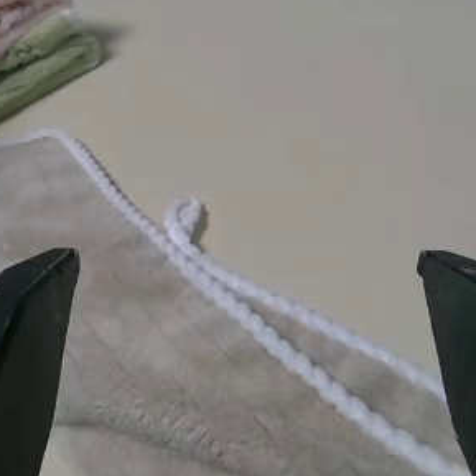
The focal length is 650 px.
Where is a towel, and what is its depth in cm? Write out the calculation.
Pixel: (154, 348)
Opposite edges: (69, 469), (219, 265)
Apparent size = √((219 - 69)² + (469 - 265)²) = 253 px
Actual size ≈ 11.7 cm
Distance = focal length × actual size / apparent size = 650 × 11.7 / 253 = 30.1 cm
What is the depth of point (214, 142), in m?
0.407
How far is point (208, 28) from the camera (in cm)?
53.7
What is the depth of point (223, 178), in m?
0.375
